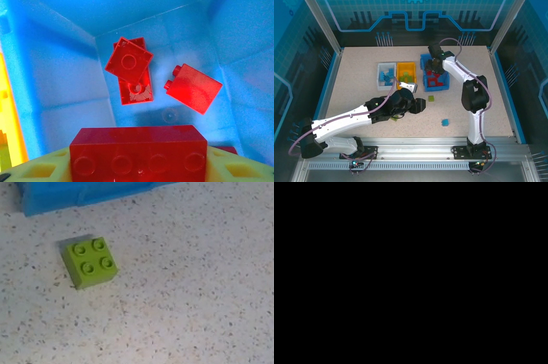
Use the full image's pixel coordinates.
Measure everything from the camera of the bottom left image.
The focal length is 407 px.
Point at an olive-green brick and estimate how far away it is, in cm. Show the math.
Position in the image: (91, 262)
Endpoints: (82, 239), (97, 284)
Apparent size = sqrt((97 - 82)**2 + (284 - 239)**2) = 47 px
Actual size ~ 3.7 cm
Distance from the camera = focal length * actual size / apparent size = 407 * 3.7 / 47 = 32.0 cm
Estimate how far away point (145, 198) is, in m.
0.378
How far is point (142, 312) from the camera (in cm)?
34.3
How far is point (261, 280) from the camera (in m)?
0.418
